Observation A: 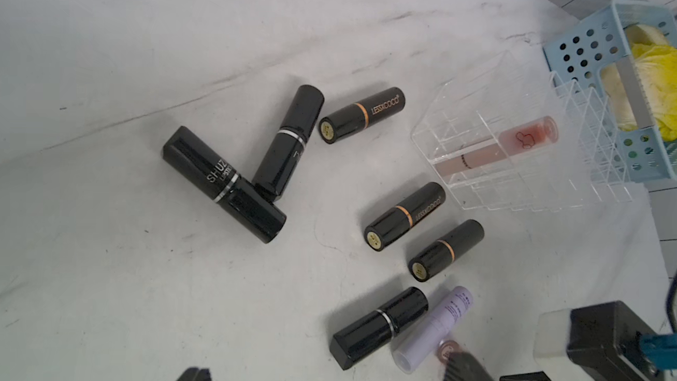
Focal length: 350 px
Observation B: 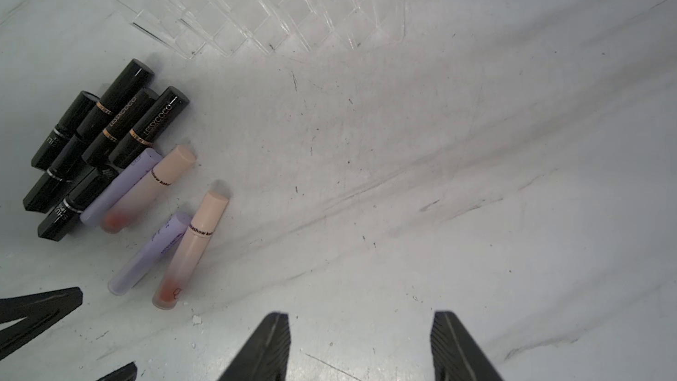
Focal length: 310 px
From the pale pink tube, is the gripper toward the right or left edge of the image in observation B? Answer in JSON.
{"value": "right"}
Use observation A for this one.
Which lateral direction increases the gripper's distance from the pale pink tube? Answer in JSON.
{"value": "left"}
